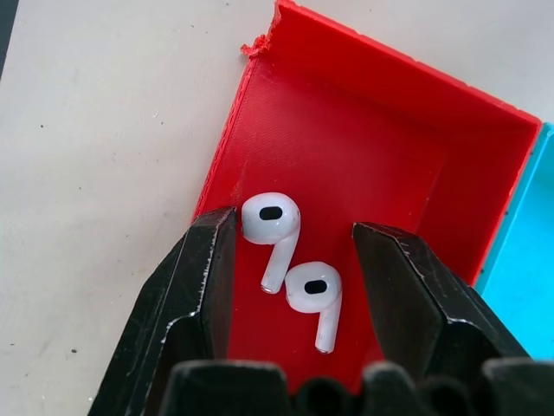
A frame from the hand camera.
Q1. Compute the depth of the red tray at (363, 147) in camera coordinates. [metres] Digits only.
A1. 0.109

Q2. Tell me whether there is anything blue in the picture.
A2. Yes, there is a bright blue object at the right edge.

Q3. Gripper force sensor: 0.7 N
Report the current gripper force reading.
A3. The gripper force sensor reads 0.7 N.

Q4. What's the depth of the spot at (355, 149) in this frame in metres? Digits only.
A4. 0.109

Q5. Tell me the distance between the camera and the spot at (107, 283). [metres] Digits only.
A5. 0.111

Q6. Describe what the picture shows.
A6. Two white wireless earbuds lie in a red open box between the black jaws of a gripper, with a blue object beside the box on a pale surface.

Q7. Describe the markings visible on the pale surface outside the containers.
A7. Small dark specks

Q8. How far off is the spot at (76, 13) from whoever took this picture in metres? Digits only.
A8. 0.103

